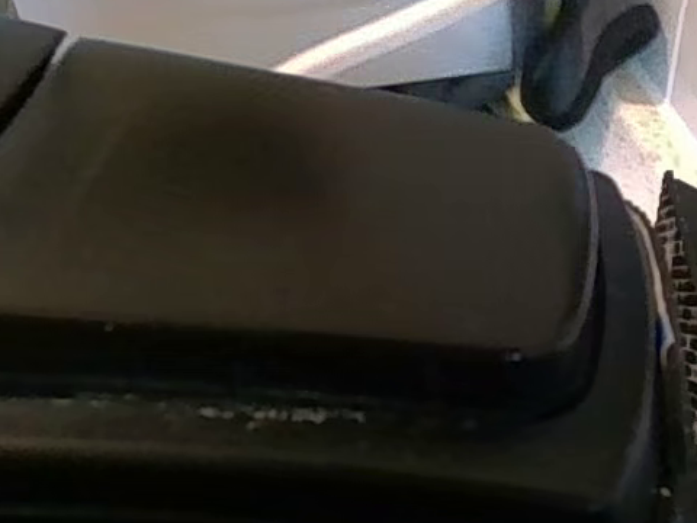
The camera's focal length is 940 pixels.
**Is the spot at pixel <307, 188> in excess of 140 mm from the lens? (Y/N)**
N

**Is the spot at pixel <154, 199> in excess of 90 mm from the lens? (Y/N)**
N

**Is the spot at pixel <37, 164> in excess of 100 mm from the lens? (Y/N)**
N

